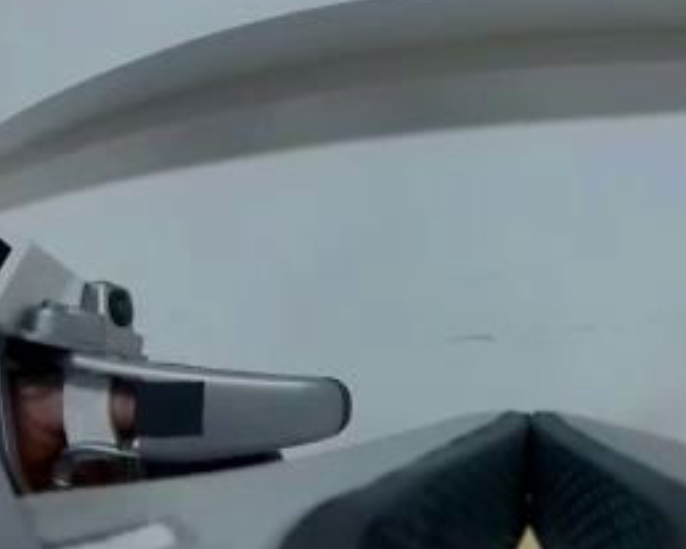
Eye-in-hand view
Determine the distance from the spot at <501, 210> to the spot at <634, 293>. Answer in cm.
Roughly 26.2 cm.
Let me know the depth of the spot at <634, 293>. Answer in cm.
Roughly 52.3 cm.
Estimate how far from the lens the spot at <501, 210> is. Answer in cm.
It's about 60.3 cm away.
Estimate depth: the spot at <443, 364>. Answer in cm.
The depth is 66.4 cm.
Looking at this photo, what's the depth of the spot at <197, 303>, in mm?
About 862 mm.
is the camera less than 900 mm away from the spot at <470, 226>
yes
